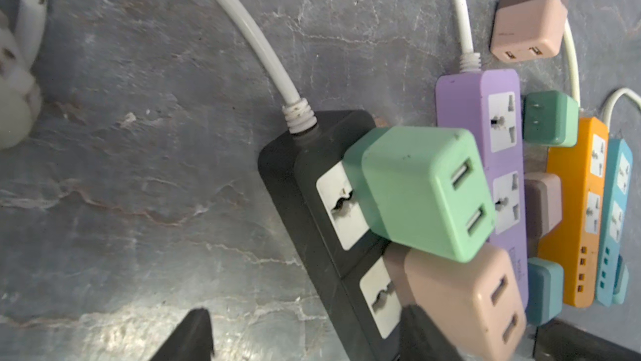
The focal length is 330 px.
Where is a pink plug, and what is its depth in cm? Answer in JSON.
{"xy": [460, 304], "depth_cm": 12.6}
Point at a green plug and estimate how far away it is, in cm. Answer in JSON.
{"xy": [415, 190], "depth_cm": 11.3}
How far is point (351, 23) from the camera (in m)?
0.18
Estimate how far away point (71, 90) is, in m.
0.12
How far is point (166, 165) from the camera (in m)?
0.13
